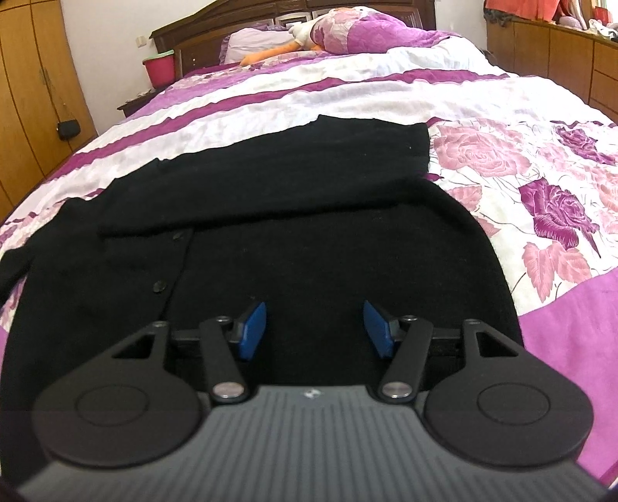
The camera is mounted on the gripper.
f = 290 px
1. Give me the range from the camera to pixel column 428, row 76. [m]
0.501 metres.
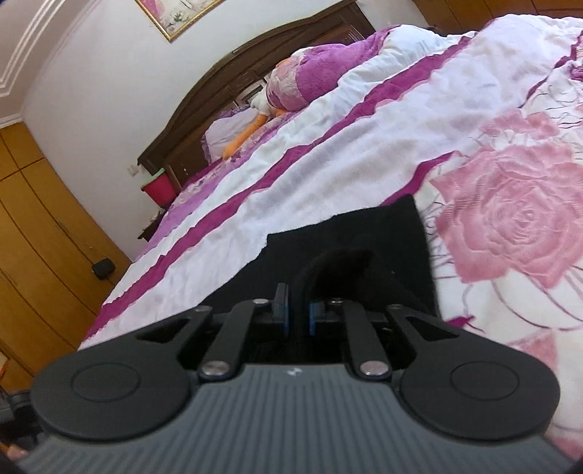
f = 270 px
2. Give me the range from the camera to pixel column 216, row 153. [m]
1.745 metres.
